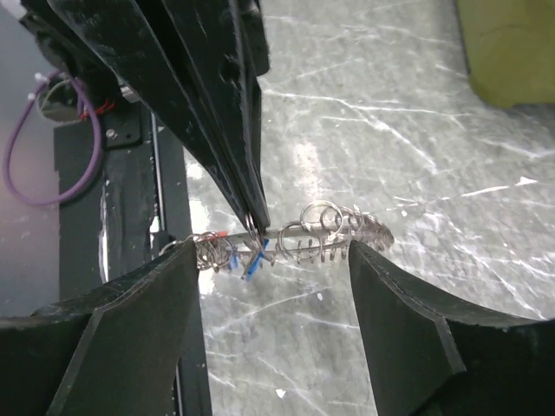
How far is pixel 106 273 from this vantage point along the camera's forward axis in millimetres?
389

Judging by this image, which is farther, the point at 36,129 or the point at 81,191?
the point at 36,129

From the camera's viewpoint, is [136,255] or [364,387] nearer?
[364,387]

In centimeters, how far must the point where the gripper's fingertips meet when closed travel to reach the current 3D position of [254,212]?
2.4

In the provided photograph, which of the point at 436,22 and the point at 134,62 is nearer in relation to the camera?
the point at 134,62

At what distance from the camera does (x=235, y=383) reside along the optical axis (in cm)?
35.5

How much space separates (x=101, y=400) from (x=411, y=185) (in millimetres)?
405

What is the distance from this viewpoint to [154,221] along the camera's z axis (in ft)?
1.350

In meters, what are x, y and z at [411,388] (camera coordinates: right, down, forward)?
(0.029, 0.041, 0.077)

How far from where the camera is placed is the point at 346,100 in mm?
461

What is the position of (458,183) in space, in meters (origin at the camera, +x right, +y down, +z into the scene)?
(0.217, -0.029, 0.421)

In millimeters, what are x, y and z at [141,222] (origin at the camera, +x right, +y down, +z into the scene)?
(-171, 19, 410)

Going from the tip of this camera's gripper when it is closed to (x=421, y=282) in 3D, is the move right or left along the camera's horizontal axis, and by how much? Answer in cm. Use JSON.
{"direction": "right", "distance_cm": 4.5}

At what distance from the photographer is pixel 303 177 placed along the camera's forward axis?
427 mm

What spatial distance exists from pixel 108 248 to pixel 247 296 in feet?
0.570

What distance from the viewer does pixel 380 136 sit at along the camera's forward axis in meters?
0.444

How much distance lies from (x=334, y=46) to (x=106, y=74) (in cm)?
31.0

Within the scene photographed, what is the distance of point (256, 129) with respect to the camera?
184 mm

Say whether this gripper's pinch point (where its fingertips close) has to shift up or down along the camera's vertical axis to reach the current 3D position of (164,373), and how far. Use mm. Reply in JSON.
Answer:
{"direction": "down", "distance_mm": 35}

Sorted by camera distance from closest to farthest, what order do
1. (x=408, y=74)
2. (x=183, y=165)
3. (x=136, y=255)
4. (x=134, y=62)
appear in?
(x=134, y=62) < (x=136, y=255) < (x=183, y=165) < (x=408, y=74)

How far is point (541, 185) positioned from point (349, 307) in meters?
0.286

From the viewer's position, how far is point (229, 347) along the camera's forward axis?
366 mm

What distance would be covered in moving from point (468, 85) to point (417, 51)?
0.283 ft

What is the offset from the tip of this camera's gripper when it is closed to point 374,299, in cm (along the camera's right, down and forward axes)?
(3.4, 1.1, -4.2)

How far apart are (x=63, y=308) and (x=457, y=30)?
0.591m

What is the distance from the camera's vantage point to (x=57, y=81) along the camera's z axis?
470 mm

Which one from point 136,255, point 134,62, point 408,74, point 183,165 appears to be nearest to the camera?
point 134,62
